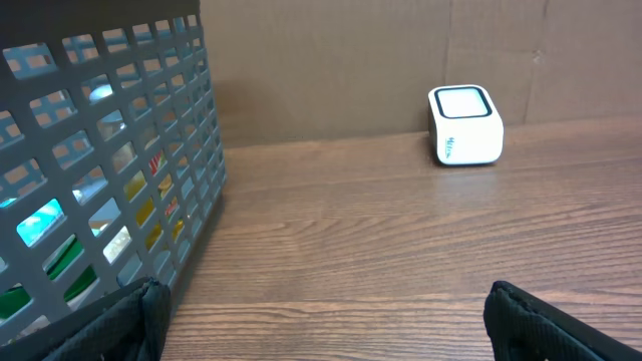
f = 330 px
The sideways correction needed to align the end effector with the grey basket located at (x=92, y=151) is 131 mm to the left.
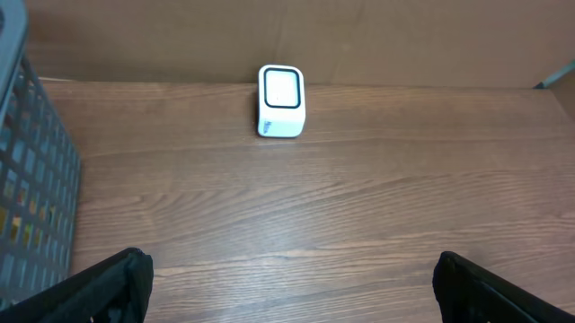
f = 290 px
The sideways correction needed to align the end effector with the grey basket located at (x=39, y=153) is 276 mm to the left.
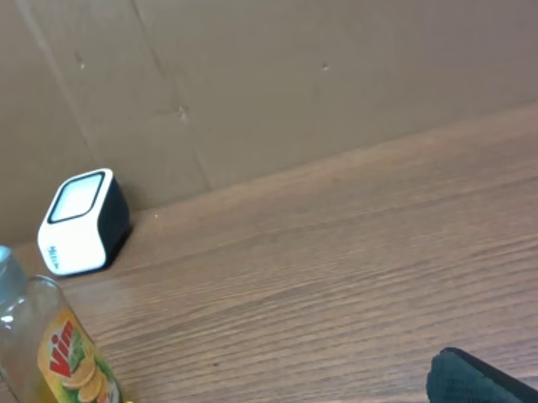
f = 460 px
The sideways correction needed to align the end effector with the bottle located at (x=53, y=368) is 97 mm to the left.
